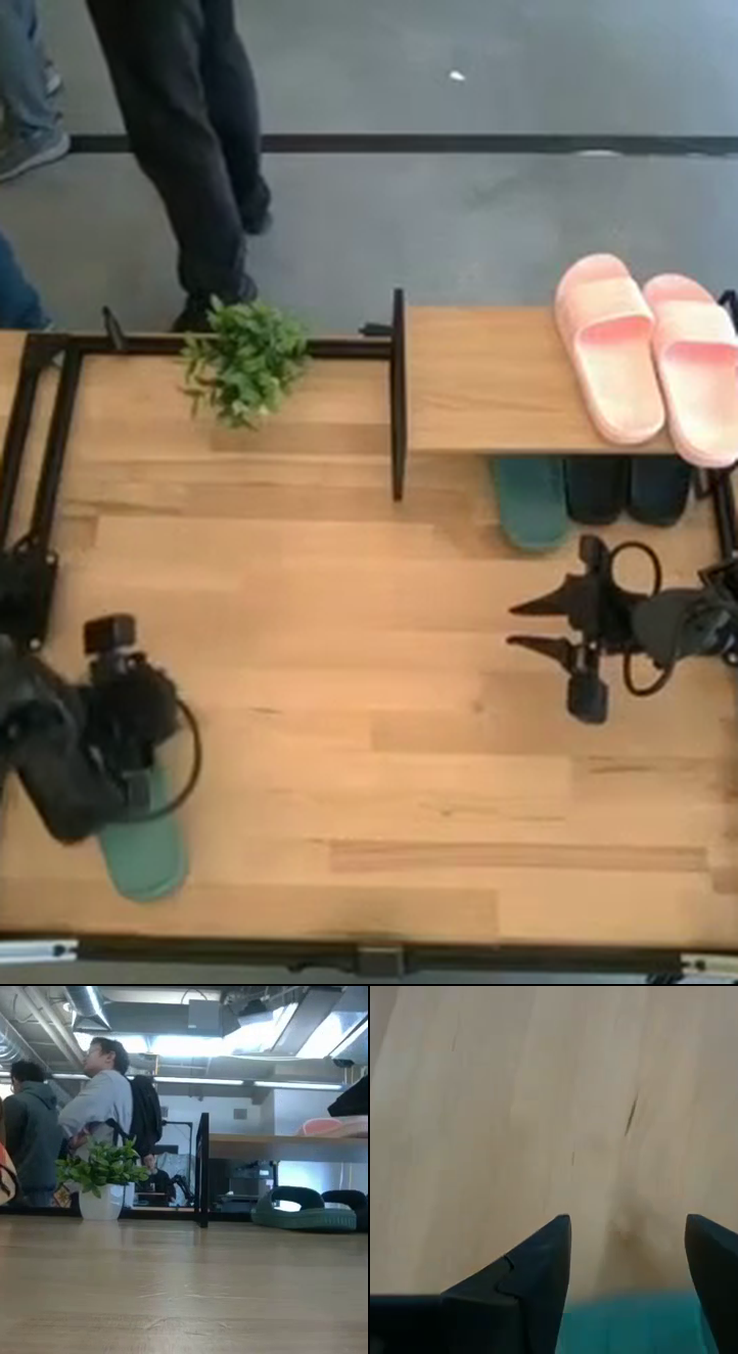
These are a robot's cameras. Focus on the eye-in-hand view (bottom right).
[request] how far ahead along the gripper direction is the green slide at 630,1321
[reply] Along the tool axis, the green slide at 630,1321 sits beyond the tool tip by 2.8 in.
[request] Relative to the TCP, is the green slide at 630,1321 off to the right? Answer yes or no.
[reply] Yes
